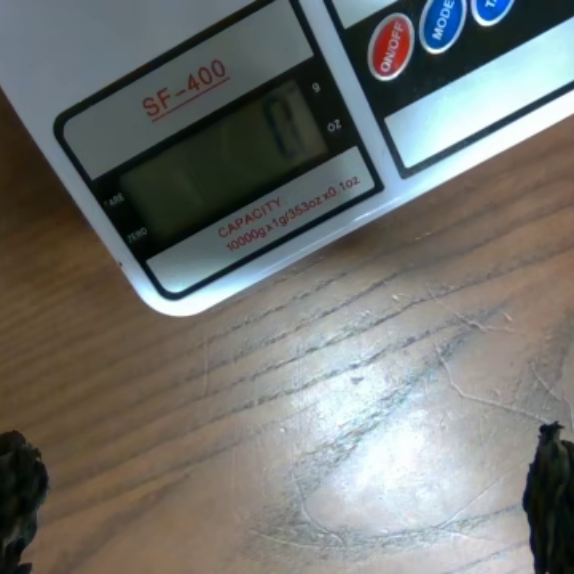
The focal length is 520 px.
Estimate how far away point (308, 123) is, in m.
0.134
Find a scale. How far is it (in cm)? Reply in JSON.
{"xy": [241, 121], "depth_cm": 13.2}
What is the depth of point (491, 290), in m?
0.165
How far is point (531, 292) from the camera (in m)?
0.166
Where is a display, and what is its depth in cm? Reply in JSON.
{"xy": [201, 177], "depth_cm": 13.6}
